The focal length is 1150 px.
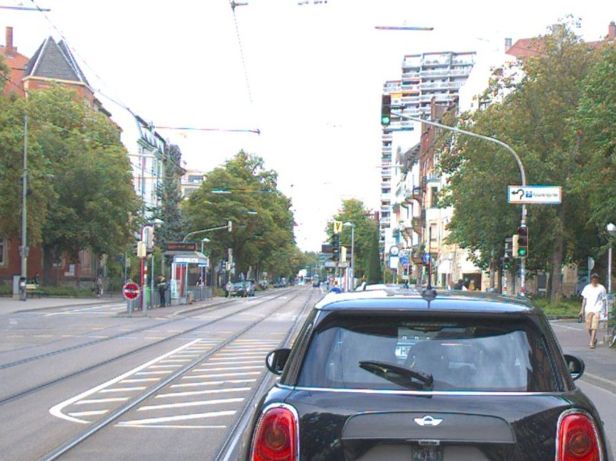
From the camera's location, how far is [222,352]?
82.7 feet

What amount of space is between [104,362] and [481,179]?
105 feet

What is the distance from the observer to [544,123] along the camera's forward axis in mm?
53989

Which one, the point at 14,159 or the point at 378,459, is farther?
the point at 14,159

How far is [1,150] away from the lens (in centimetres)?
7275

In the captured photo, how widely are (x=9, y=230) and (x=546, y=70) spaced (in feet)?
133

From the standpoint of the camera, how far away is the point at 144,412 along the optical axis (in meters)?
13.4

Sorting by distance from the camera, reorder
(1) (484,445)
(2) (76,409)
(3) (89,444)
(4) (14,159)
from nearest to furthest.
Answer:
1. (1) (484,445)
2. (3) (89,444)
3. (2) (76,409)
4. (4) (14,159)

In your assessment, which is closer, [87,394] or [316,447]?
[316,447]

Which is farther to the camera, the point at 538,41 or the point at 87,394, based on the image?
the point at 538,41

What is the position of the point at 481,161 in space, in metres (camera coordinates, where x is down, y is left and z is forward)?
(-3.06, -7.97, 52.54)

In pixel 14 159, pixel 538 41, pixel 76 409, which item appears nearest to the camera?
pixel 76 409

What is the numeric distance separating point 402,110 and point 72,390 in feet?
59.9

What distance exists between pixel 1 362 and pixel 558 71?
44.2 m

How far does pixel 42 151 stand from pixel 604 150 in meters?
58.7

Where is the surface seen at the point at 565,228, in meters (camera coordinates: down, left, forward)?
(-0.12, -12.32, 54.17)

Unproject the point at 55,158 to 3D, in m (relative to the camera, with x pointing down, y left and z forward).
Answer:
(-4.62, 17.15, 80.77)

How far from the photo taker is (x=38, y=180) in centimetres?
7251

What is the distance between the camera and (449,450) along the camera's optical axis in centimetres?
456

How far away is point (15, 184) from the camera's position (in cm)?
7268

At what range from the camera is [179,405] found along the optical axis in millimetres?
14222

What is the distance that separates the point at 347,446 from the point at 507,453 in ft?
2.25

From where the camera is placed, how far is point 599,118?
21130 mm
